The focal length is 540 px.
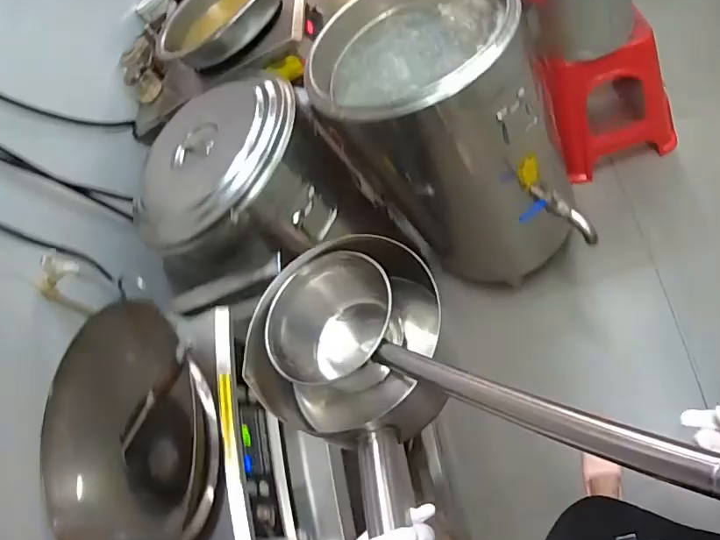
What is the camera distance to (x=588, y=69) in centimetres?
126.0

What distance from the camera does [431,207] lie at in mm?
1258

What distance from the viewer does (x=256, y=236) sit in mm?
1080

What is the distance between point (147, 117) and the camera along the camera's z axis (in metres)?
1.375

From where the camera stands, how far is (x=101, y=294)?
38.50 inches

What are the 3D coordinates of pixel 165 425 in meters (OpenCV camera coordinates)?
(-0.345, 0.252, 0.850)

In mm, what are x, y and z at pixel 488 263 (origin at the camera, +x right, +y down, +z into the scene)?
(344, -18, 1419)

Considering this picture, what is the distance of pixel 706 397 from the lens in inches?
44.68

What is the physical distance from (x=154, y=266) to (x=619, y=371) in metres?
1.166

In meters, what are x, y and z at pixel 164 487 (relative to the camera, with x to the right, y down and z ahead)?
(-0.362, 0.361, 0.842)

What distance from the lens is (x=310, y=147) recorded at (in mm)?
1053

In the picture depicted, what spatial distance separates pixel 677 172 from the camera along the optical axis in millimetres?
1403

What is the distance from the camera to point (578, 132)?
1.458 m

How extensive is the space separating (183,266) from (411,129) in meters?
0.541

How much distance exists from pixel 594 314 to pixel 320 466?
0.887 m
